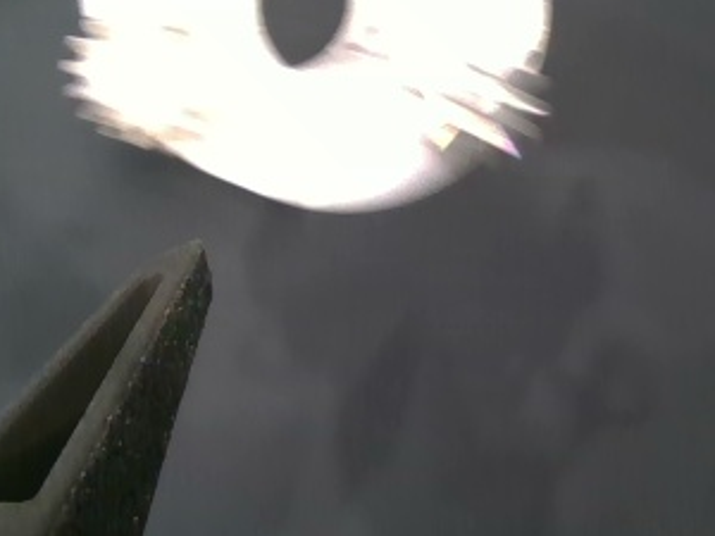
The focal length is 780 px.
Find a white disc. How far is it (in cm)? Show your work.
Location: (325, 132)
Endpoints: (86, 40), (544, 40)
Apparent span = 544 - 86 = 458 px
Real span ≈ 16.5 cm
Depth = focal length · real span / apparent span = 780 · 16.5 / 458 = 28.1 cm
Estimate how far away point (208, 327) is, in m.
0.309
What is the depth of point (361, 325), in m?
0.310
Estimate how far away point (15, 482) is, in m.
0.081
